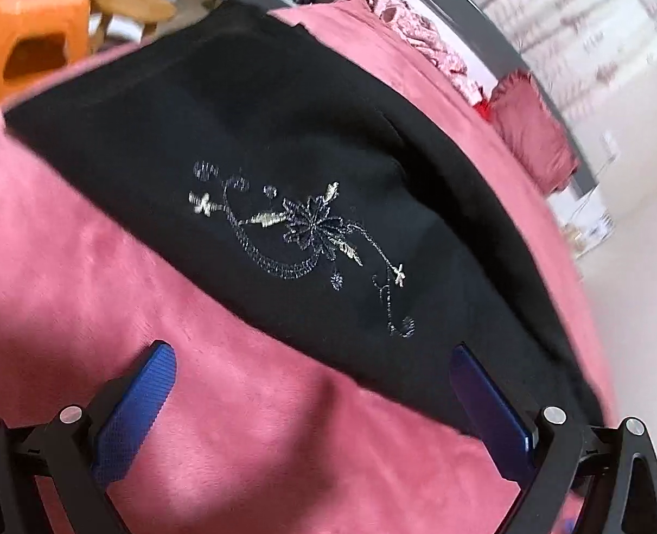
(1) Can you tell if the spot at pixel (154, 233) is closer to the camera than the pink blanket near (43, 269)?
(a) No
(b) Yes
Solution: (a) No
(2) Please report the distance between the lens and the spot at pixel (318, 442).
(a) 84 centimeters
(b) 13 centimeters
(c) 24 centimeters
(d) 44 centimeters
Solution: (b) 13 centimeters
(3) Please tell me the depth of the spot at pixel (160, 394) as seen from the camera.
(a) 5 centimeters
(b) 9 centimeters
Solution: (b) 9 centimeters
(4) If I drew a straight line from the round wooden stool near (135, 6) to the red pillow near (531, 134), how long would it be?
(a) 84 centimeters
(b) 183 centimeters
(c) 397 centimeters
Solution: (b) 183 centimeters
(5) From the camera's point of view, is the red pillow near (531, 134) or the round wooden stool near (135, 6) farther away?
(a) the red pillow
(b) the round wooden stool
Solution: (a) the red pillow
